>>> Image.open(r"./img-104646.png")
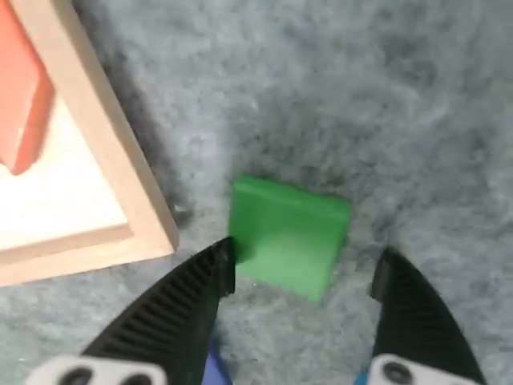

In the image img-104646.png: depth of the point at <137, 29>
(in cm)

Roughly 9.3 cm

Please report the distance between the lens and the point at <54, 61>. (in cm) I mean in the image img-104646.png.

Roughly 9.0 cm

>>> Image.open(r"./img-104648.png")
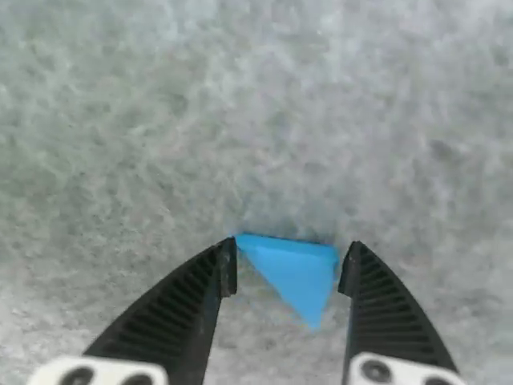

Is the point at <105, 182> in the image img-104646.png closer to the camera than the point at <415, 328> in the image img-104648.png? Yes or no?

No

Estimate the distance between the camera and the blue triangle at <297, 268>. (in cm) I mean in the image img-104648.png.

Roughly 12.1 cm

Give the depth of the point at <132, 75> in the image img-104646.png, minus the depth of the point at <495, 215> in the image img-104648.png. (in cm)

-2.8 cm

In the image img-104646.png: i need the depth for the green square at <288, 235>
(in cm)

Roughly 11.0 cm

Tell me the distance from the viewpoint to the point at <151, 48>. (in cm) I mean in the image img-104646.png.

Roughly 9.5 cm

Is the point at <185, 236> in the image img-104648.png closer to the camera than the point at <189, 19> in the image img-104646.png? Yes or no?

No

